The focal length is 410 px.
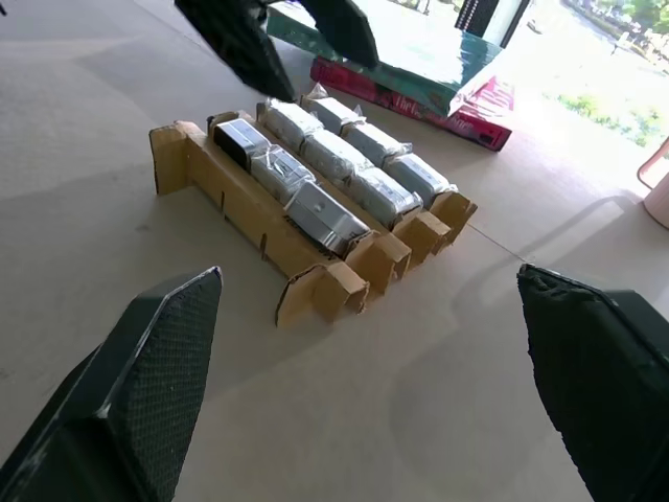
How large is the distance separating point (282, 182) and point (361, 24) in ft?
0.329

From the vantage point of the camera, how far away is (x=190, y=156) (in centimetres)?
29.3

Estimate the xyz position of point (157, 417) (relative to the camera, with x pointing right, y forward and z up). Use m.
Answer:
(-0.028, 0.066, -0.027)

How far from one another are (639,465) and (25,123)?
0.407m

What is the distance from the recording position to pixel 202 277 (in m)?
0.091

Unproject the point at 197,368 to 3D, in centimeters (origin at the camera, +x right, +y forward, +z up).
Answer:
(-2.7, 8.5, -2.4)

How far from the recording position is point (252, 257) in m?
0.285

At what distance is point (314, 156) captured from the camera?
29.7 centimetres

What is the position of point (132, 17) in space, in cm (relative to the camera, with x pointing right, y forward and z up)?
(-24.3, 50.4, 28.9)

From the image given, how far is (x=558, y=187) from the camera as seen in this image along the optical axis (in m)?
0.453

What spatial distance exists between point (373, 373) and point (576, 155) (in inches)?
17.71

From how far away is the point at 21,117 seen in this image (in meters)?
0.325

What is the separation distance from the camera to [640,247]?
40.5cm

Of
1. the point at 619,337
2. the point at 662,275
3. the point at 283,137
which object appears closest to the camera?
the point at 619,337

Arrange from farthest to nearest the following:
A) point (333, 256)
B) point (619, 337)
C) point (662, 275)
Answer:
1. point (662, 275)
2. point (333, 256)
3. point (619, 337)

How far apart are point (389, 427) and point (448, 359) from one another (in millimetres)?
65

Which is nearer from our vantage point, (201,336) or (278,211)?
(201,336)

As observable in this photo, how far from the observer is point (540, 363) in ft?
0.288

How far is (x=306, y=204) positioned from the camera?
250 mm

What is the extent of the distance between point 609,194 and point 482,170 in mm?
162

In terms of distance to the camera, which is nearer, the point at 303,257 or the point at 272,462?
the point at 272,462

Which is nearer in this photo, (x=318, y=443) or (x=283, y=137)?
(x=318, y=443)

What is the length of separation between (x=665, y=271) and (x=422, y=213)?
27.3cm
